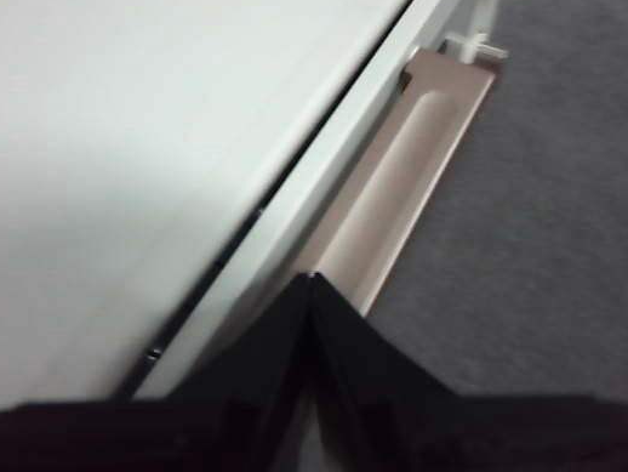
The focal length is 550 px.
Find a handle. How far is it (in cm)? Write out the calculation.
Position in the image: (397, 194)
Edges: (363, 156), (430, 195)
Span in the image = sqrt((430 - 363)^2 + (195 - 156)^2) = 78 px
Actual span: about 2.1 cm
Distance from the camera = focal length * actual span / span in the image = 550 * 2.1 / 78 = 14.8 cm
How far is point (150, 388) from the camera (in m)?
0.12
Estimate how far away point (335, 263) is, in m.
0.14
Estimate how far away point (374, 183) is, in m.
0.14
